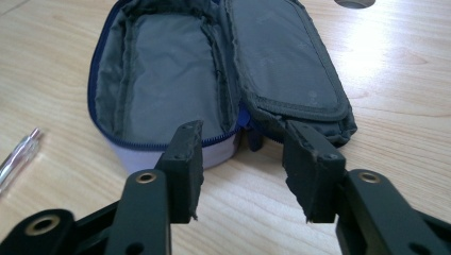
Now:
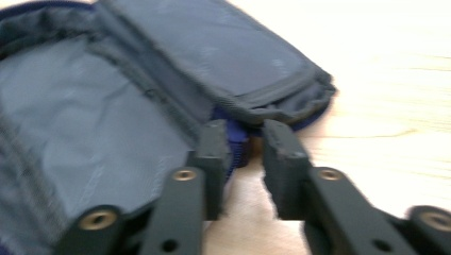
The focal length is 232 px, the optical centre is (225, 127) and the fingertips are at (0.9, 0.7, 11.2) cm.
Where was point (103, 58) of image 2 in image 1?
[206, 38]
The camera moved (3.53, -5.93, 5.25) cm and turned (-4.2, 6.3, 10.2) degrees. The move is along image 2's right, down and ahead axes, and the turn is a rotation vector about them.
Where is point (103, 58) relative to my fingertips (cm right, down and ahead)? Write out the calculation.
Match in image 1: (206, 38)
Lens distortion: small
Without the rotation = (206, 38) rotated by (4.2, -6.3, -10.2) degrees = (161, 23)
Parallax in x = 161 - 103 = 58 px
Pixels from centre = 161 - 225 = -64 px
Depth = (focal length * move right - pixels from centre * move ahead) / parallax = (232 * 3.53 - (-64) * 5.25) / 58 = (818.96 - (-336)) / 58 = 1154.96 / 58 = 19.9 cm
Right of the camera = (x - centre x) * depth / focal length = (103 - 225) * 19.9 / 232 = -10.5 cm
Down from the camera = (y - centre y) * depth / focal length = (58 - 127) * 19.9 / 232 = -5.9 cm
Offset = (right, down, depth) - fingertips = (-10.5, -5.9, 19.9) - (0.9, 0.7, 11.2) = (-11.4, -6.6, 8.7) cm
Between the fingers? no
